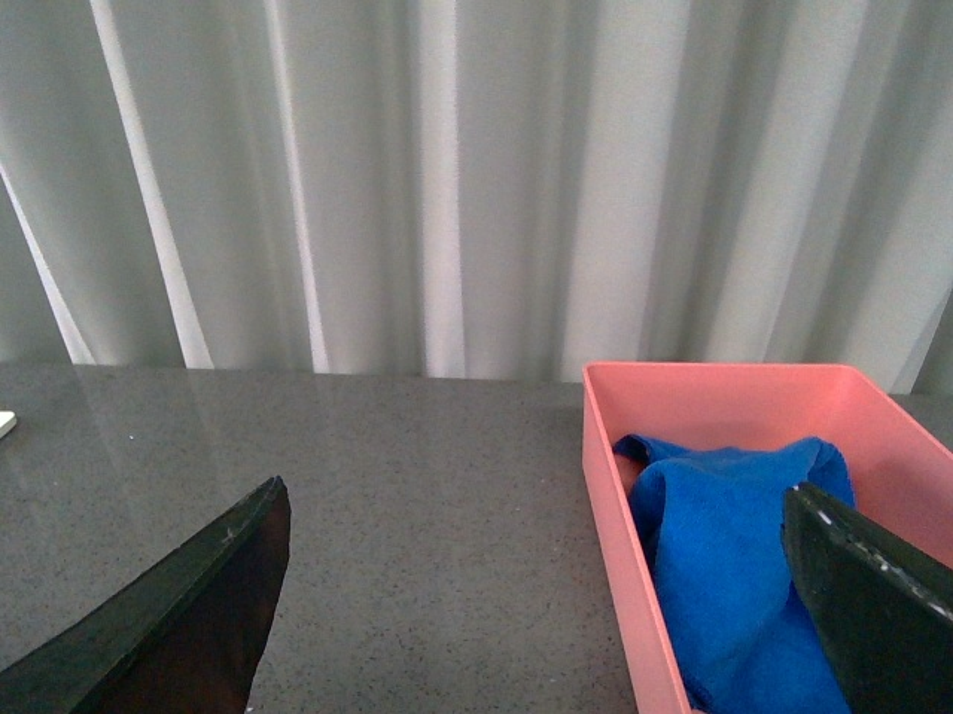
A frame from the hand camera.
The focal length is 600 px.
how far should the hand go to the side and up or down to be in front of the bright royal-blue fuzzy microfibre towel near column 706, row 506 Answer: Right: 12.8 centimetres, then down: 18.0 centimetres.
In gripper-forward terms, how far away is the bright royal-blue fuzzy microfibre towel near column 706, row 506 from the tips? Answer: 18.7 centimetres.
